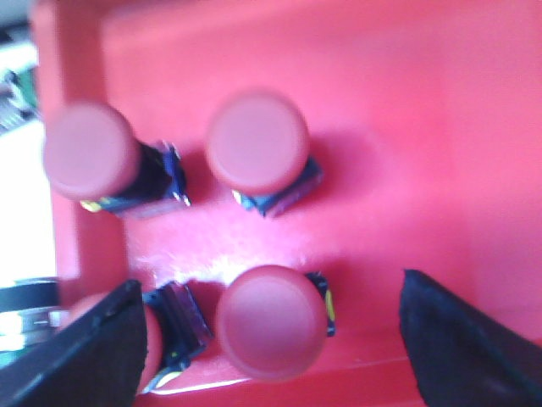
Input: To line the tool tip up with the red tray seen at [417, 93], do you move up or down in the image?
Output: Move the hand up.
Input: What lateral offset separates the red tray seen at [417, 93] from the gripper's fingertips? A rough figure will do.
Output: 8 centimetres to the right, more or less.
Input: After going 30 centimetres forward, am I still short of the red tray seen at [417, 93]? (yes/no)
Output: no
